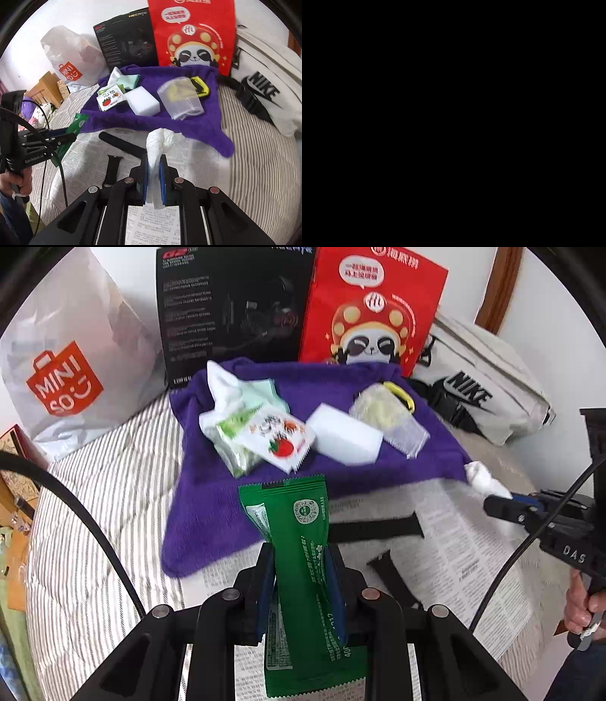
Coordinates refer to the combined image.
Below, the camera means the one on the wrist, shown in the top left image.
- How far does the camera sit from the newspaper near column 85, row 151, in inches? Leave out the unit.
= 9.4
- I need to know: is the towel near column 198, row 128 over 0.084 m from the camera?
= Yes.
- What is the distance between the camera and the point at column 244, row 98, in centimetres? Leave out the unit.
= 22.6
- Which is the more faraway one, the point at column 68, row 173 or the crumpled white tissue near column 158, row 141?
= point at column 68, row 173
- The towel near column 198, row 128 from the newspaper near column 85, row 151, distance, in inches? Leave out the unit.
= 9.9
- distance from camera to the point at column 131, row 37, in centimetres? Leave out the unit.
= 28.0
